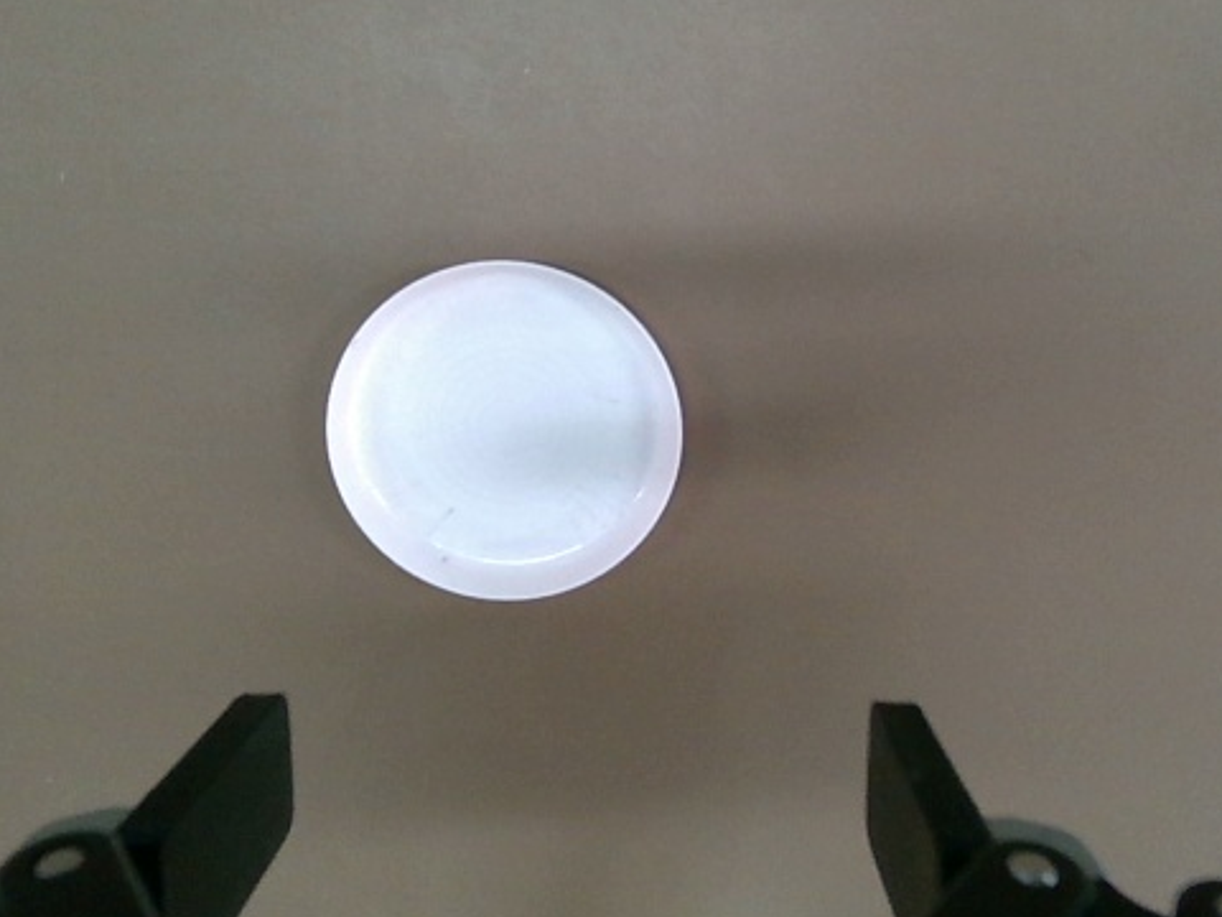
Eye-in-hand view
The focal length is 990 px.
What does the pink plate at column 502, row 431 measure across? The width across the pink plate at column 502, row 431 works out to 7.4 in.
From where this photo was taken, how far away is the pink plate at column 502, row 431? Seen from the camera, the pink plate at column 502, row 431 lies at a depth of 20.9 in.
